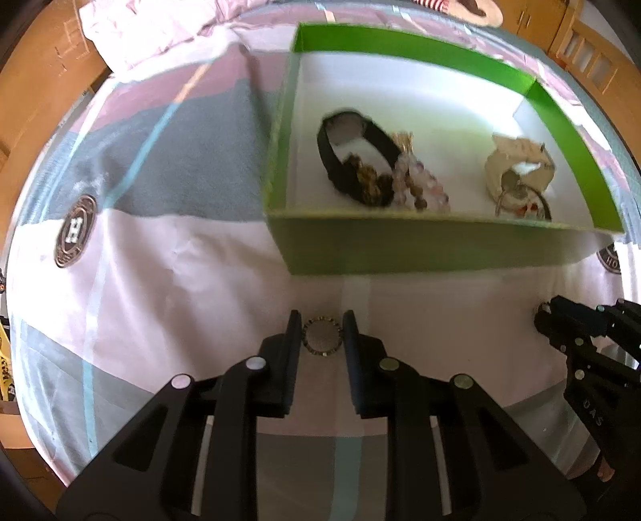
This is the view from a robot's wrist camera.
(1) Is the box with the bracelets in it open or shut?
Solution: Open
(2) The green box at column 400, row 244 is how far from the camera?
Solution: 9.9 centimetres.
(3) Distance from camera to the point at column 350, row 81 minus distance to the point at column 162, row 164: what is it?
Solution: 3.0 centimetres.
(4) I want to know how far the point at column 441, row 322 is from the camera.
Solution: 13.3 centimetres.
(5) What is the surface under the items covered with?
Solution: A patterned cloth
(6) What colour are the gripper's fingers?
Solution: The gripper's fingers are black.
